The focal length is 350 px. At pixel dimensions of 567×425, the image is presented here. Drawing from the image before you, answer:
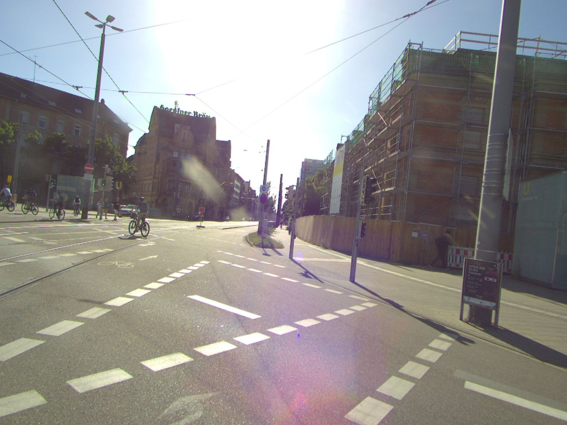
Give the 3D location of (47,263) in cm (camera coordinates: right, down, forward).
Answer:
(-503, 105, 739)

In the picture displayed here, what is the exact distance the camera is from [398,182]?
901 inches

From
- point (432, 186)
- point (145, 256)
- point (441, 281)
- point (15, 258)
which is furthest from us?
point (432, 186)

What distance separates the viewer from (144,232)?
16719mm

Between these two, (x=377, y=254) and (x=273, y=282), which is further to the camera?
(x=377, y=254)

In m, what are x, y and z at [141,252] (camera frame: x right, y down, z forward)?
(-4.53, 1.22, 11.05)

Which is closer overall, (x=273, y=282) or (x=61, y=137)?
(x=273, y=282)

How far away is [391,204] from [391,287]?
14.9m

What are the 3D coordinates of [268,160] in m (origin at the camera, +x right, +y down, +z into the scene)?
(-1.18, -3.92, 27.44)

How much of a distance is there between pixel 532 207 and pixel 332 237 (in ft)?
33.7

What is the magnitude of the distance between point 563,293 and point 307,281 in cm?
908

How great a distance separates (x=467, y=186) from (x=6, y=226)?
79.4 feet

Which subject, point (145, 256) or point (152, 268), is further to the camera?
point (145, 256)

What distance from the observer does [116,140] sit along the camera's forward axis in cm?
6707

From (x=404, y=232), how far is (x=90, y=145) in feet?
176

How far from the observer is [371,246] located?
1889 cm

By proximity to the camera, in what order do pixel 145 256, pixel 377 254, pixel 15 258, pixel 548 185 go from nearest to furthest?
pixel 15 258 → pixel 145 256 → pixel 548 185 → pixel 377 254

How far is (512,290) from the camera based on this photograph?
452 inches

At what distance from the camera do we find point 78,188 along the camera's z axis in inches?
1782

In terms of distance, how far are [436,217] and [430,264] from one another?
626 cm

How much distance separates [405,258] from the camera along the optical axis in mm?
17560

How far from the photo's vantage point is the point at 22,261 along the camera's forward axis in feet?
23.8

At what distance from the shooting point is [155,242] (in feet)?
48.6
